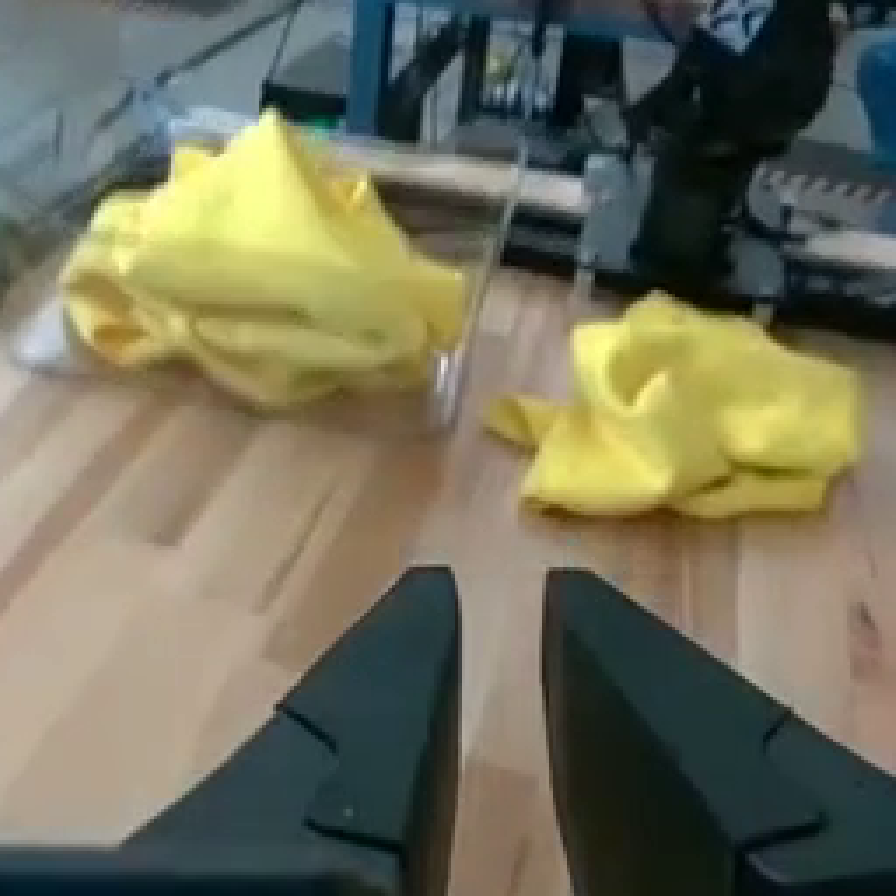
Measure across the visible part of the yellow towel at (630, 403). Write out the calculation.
Actual size ~ 16.8 cm
Endpoints: (502, 400), (859, 411)
Size in the image = sqrt((859 - 502)**2 + (411 - 400)**2) = 357 px
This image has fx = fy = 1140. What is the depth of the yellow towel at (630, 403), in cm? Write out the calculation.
Depth = focal length * actual size / size in the image = 1140 * 16.8 / 357 = 53.6 cm
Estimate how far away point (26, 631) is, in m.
0.412
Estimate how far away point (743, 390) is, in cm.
53.3
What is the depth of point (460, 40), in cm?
213.6
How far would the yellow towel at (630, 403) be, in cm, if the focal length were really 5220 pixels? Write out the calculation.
Depth = focal length * actual size / size in the image = 5220 * 16.8 / 357 = 245.6 cm
